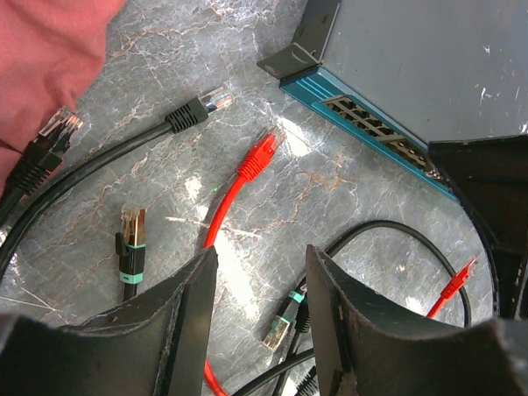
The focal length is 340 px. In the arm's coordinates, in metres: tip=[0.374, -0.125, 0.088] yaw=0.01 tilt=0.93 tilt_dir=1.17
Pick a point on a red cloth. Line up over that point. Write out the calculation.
Red cloth: at (42, 47)
Going straight down, the gripper lands at: (204, 236)
Error right in the image ~ -0.081 m
Error up in the image ~ 0.090 m
Image right, in the arm's axes = (cos(yaw), sin(yaw)) = (cos(0.01), sin(0.01)) = (1.000, 0.010)
Image up, in the arm's axes = (-sin(yaw), cos(yaw)) = (-0.010, 1.000)
Move = error right * image right + error up * image up = -0.081 * (1.000, 0.010) + 0.090 * (-0.010, 1.000) = (-0.082, 0.089) m
Goal = tip + move = (0.374, -0.125) + (-0.082, 0.089) = (0.292, -0.036) m
Length of the move = sqrt((-0.082)**2 + 0.089**2) = 0.121 m
Already lined up (within 0.02 m)? 0.121 >= 0.02, so no
